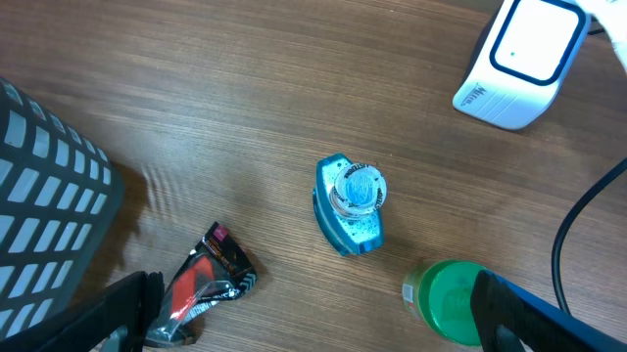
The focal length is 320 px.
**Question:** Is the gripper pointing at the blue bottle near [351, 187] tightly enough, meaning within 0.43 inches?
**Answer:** no

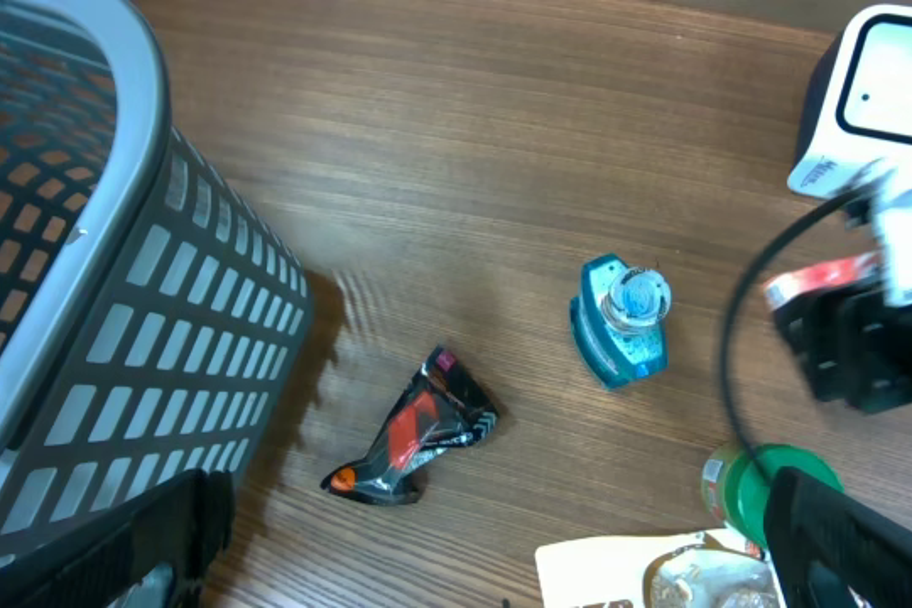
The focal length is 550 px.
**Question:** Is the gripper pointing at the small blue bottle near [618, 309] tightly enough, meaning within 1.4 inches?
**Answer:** no

